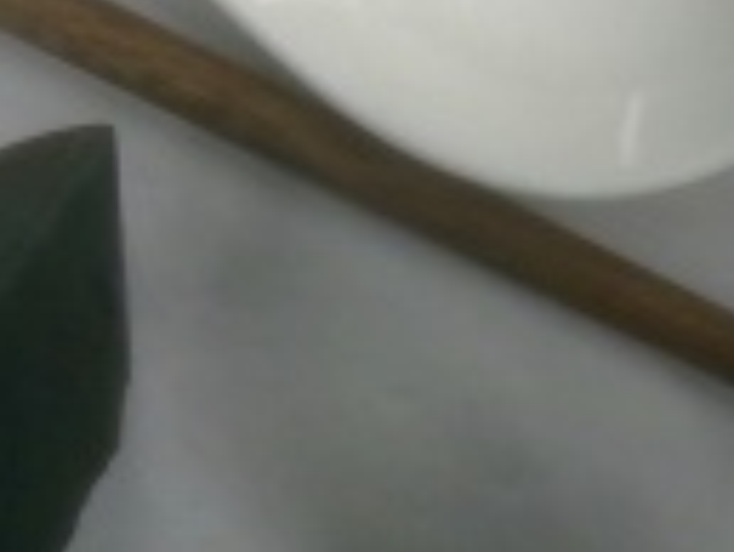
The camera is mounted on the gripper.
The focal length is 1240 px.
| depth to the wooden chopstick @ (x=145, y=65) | 11.0 centimeters |
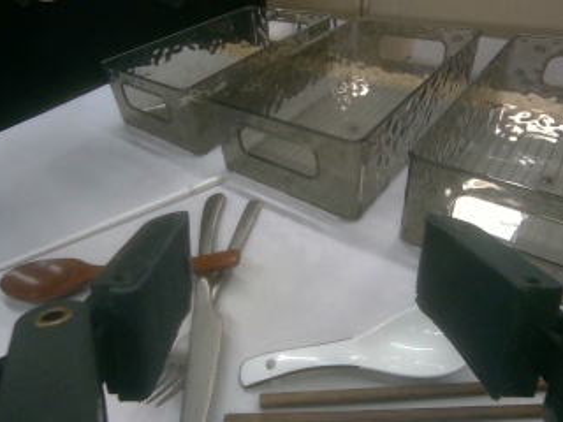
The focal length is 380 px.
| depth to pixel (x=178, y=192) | 36.4 centimeters |
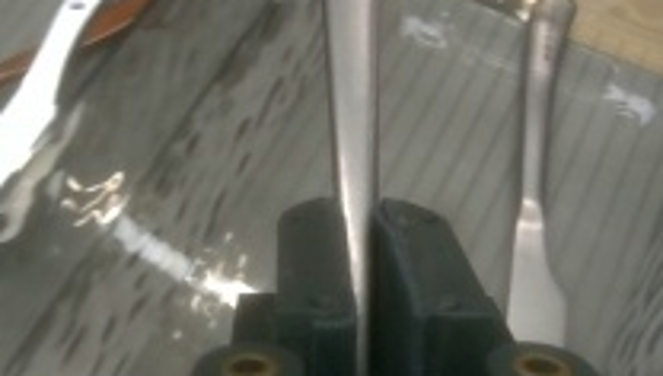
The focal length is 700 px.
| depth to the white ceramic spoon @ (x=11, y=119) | 27.5 centimeters |
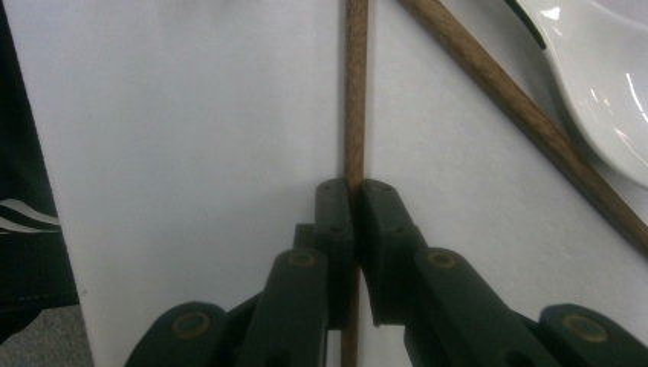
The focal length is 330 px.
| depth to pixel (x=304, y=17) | 10.2 centimeters |
